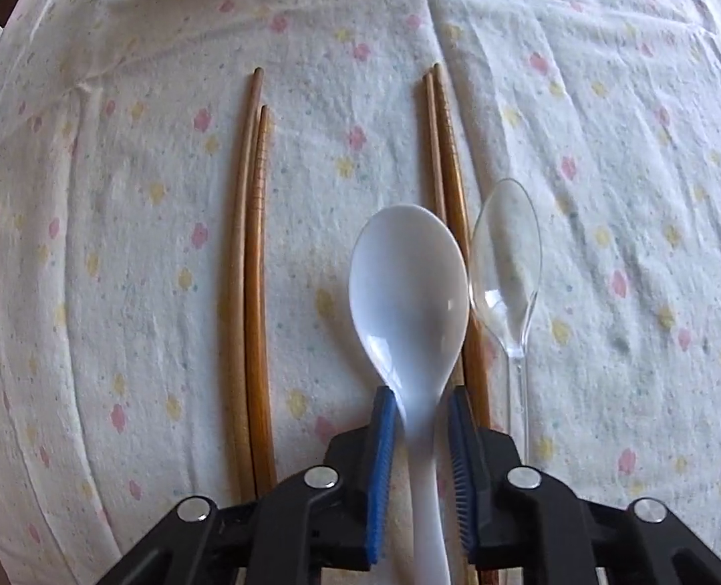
**If you measured straight from the point at (x=319, y=337) to the point at (x=418, y=319) with a ruler, what would you get?
A: 0.062 m
B: 0.112 m
C: 0.019 m
D: 0.034 m**
D

**From where this photo was taken, how far away is the point at (x=510, y=476)?
A: 0.270 m
B: 0.142 m
C: 0.075 m**
C

**the point at (x=459, y=289) vs the point at (x=199, y=1), which is further away
A: the point at (x=199, y=1)
B: the point at (x=459, y=289)**
A

**Find the distance between the point at (x=381, y=32) and the point at (x=459, y=289).
A: 0.064 m
B: 0.019 m
C: 0.116 m
D: 0.035 m**
C

**How far away does the point at (x=418, y=319) sit from the point where this was shot?
A: 0.249 m
B: 0.133 m**
B

**Tell me the distance from the viewpoint to the point at (x=720, y=350).
A: 0.382 m
B: 0.126 m
C: 0.220 m**
B

**At what distance from the camera does the point at (x=319, y=337) appear?
A: 0.227 m
B: 0.371 m
C: 0.139 m
D: 0.606 m**
C

**Camera-to-point at (x=381, y=32) range?
A: 0.151 m
B: 0.034 m
C: 0.071 m**
A

